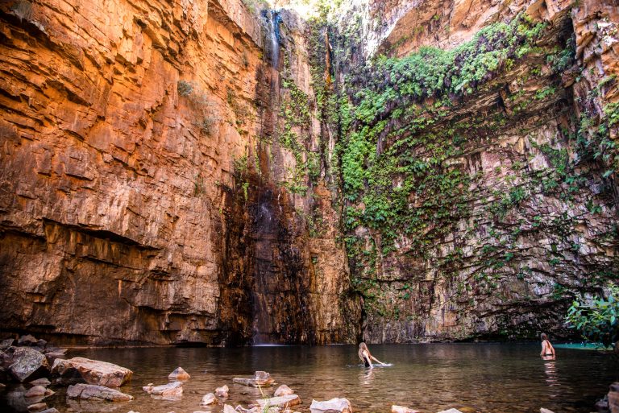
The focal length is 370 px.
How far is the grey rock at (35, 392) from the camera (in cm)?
525.6
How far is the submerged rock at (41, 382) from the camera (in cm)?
594.3
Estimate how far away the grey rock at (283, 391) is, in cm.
557.8
